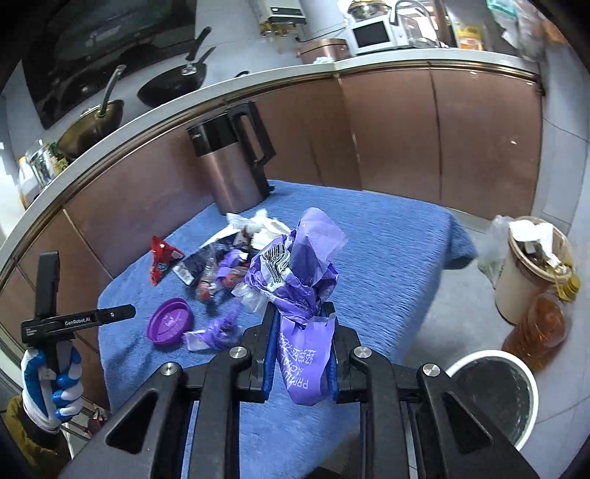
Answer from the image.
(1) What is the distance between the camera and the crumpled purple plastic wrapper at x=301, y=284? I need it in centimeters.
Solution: 10.7 centimeters
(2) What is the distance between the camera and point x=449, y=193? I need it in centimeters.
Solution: 83.4 centimeters
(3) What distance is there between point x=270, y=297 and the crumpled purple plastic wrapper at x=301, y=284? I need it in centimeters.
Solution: 1.8 centimeters
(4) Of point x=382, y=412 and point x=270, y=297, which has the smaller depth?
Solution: point x=382, y=412
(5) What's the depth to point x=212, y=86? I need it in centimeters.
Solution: 51.2 centimeters
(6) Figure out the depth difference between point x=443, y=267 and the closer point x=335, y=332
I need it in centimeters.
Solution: 19.3 centimeters
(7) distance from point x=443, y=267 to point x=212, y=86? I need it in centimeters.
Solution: 73.5 centimeters
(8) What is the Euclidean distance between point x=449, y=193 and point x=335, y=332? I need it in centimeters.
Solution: 102.9 centimeters
